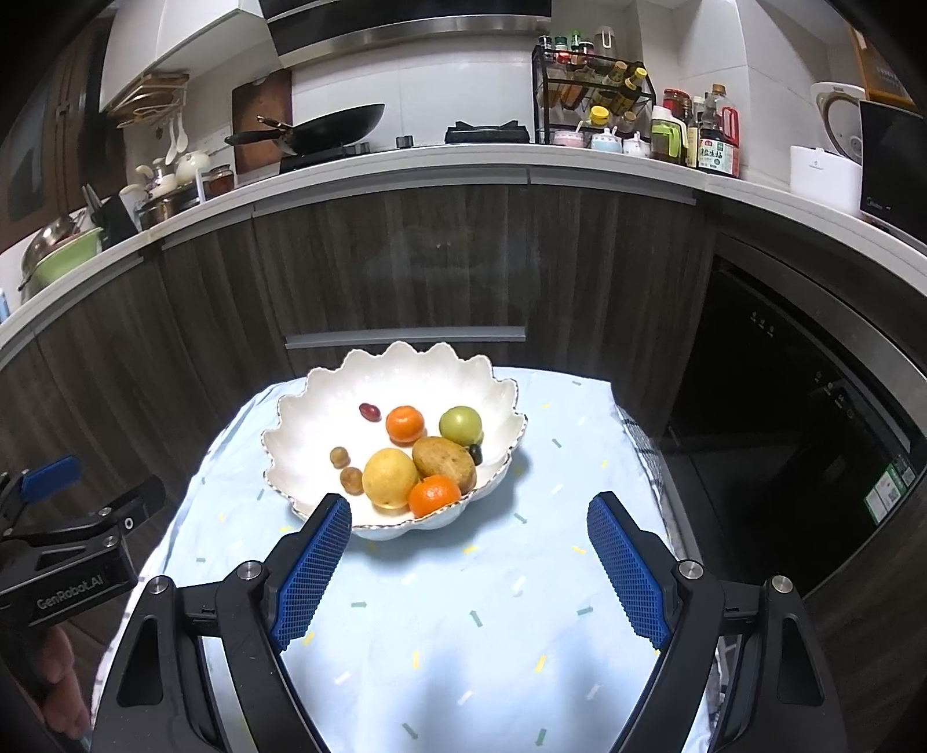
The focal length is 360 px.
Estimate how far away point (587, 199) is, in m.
0.57
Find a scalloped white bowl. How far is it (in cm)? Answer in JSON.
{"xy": [317, 419], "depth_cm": 41.7}
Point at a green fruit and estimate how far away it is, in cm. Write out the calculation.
Location: (462, 424)
Endpoints: (439, 426), (481, 426)
Size in the image = 481 - 439 = 42 px
Physical size ≈ 4.5 cm
Depth = focal length · physical size / size in the image = 360 · 4.5 / 42 = 38.6 cm
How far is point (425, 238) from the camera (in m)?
0.65
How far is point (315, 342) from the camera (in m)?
0.80
